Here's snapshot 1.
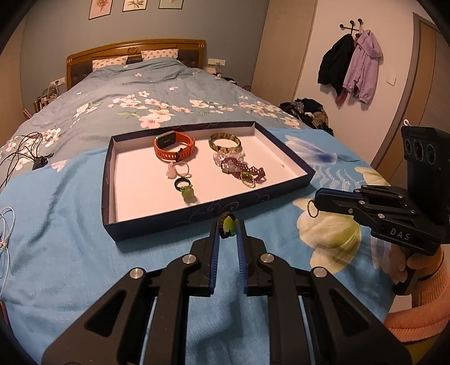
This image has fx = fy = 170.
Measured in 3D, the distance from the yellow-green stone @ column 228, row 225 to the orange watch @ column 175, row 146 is 8.5 inches.
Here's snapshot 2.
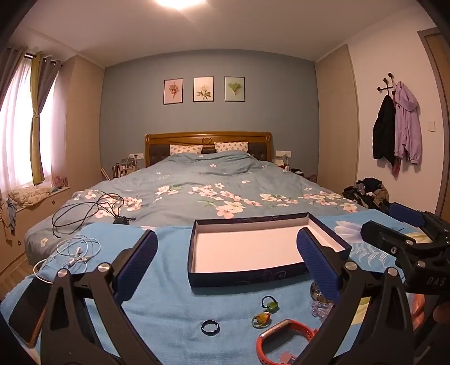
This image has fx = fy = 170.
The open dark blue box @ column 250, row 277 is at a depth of 9.1 inches.
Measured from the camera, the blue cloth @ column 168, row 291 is 8.3 inches away.
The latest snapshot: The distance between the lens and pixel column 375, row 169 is 53.2 inches.
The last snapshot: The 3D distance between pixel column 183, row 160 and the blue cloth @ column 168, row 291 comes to 74.4 inches.
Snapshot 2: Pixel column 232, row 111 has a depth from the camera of 91.6 inches.
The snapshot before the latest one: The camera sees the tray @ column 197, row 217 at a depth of 7.3 inches.
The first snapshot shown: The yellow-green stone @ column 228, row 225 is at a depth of 5.0 inches.
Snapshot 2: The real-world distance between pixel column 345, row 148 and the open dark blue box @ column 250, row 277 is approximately 90.2 inches.
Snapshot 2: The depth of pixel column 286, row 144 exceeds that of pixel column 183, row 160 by 18.3 inches.
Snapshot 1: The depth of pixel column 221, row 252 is 6.6 inches.
